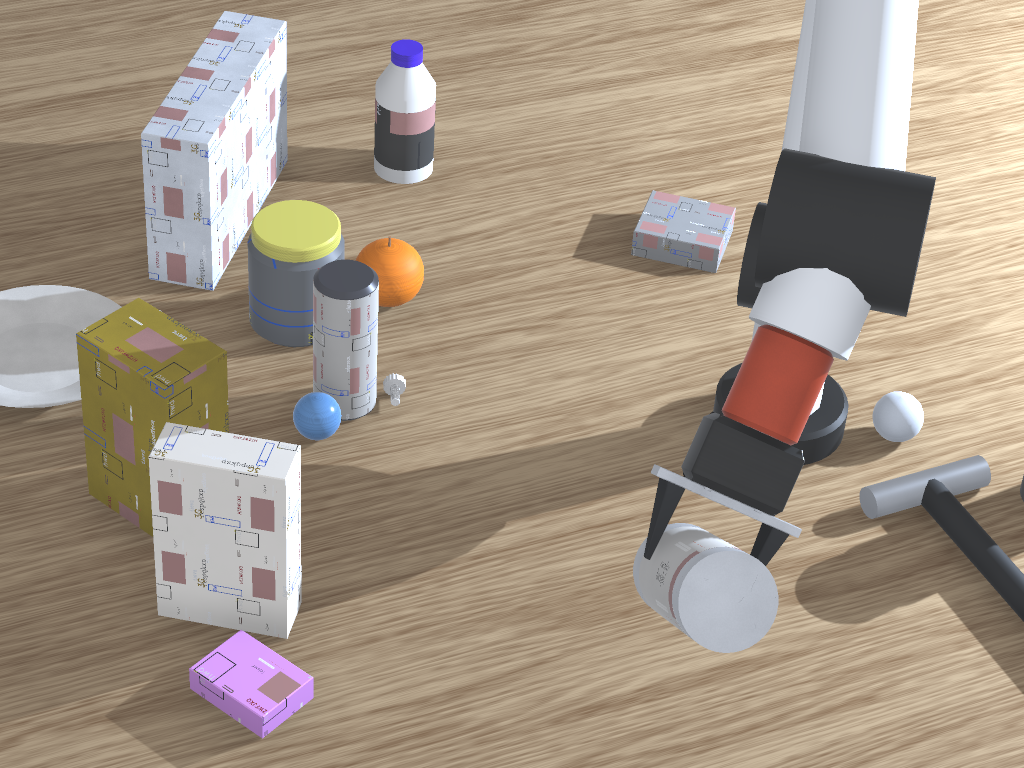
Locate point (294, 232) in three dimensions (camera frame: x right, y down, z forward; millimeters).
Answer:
(-185, -129, 1918)

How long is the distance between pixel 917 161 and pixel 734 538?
61.3cm

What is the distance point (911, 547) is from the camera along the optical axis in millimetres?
1808

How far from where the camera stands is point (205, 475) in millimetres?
1603

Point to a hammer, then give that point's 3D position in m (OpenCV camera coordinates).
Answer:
(952, 517), at (0.352, 0.107, 1.805)

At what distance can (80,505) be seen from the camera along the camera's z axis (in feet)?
5.881

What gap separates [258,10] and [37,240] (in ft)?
1.543

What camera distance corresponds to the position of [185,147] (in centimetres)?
193.3

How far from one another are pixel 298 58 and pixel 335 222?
46.4 centimetres

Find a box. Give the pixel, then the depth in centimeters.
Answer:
(215, 150), 195.0 centimeters

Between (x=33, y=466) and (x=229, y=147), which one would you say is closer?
(x=33, y=466)

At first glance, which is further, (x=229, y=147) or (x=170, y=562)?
(x=229, y=147)

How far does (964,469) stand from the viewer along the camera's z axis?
184.8 centimetres

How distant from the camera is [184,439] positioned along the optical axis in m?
1.618

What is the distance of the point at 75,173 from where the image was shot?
2157 mm

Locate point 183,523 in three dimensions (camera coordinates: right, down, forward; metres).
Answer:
(-0.238, 0.101, 1.636)

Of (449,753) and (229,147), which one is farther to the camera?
(229,147)

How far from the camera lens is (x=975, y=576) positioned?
1.786m

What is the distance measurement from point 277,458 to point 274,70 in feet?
1.944
